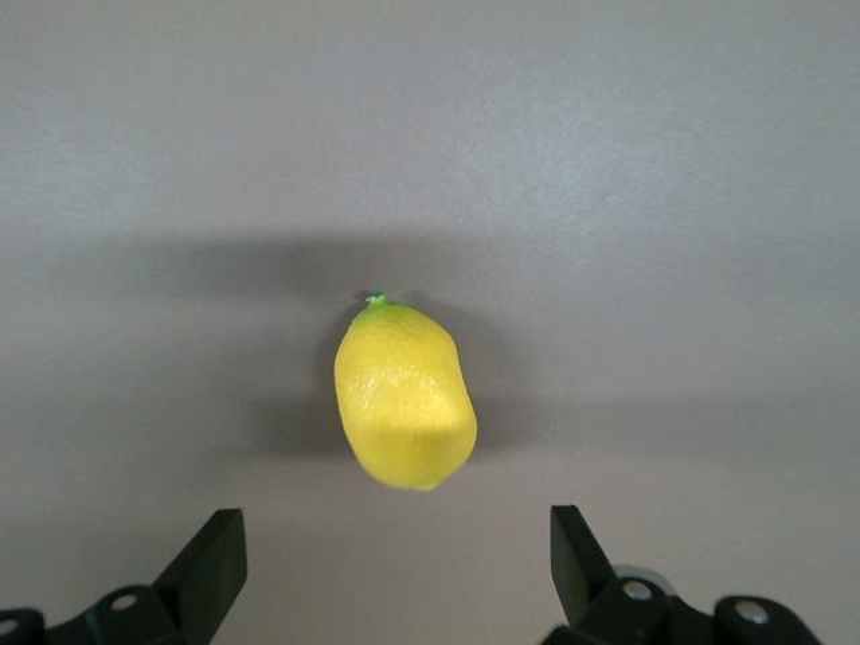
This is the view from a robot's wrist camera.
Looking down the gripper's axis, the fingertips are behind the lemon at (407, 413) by 5.1 cm.
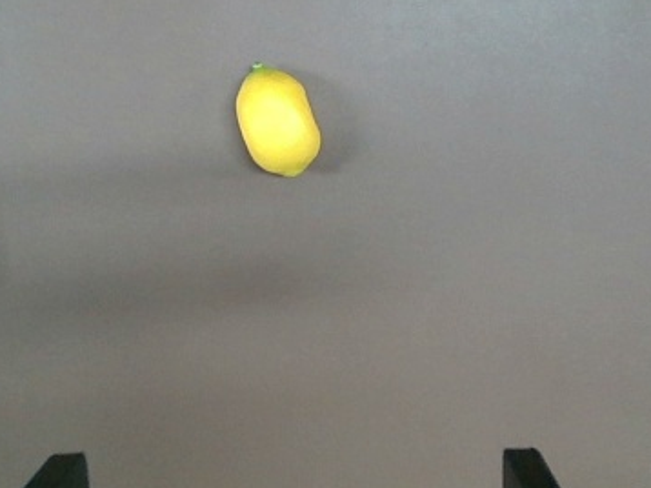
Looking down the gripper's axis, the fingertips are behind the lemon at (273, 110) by 38.5 cm.
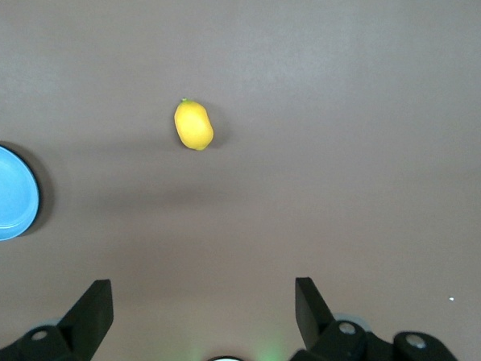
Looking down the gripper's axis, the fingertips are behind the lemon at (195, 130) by 36.8 cm.
